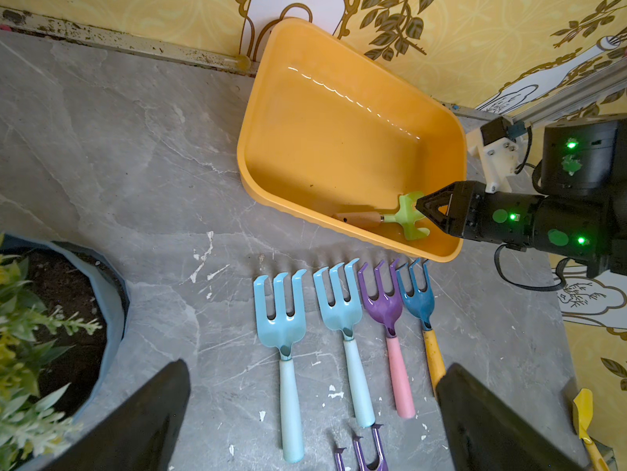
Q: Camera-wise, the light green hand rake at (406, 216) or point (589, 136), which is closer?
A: point (589, 136)
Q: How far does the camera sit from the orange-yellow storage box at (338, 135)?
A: 42.1 centimeters
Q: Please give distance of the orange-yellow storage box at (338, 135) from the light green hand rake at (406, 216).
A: 16.3 centimeters
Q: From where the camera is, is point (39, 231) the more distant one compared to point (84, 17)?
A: no
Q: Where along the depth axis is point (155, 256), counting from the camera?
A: 29.6 centimeters
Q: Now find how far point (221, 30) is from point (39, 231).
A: 30.9 centimeters
